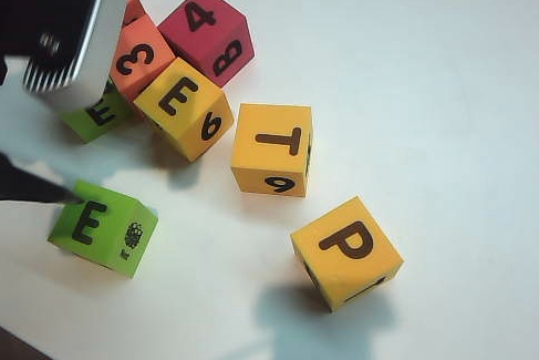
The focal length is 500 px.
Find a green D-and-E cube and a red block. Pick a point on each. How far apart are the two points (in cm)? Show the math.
Green D-and-E cube: pixel (109, 228), depth: about 35.0 cm
Red block: pixel (207, 32), depth: about 38.5 cm
Difference across the image: about 16.3 cm
Depth difference = 38.5 - 35.0 = 3.5 cm
Straight-line distance = sqrt(difference across the image^2 + depth difference^2) = sqrt(16.3^2 + 3.5^2) = 16.7 cm
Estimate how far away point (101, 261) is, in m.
0.34
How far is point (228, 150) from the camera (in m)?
0.41
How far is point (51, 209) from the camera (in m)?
0.42
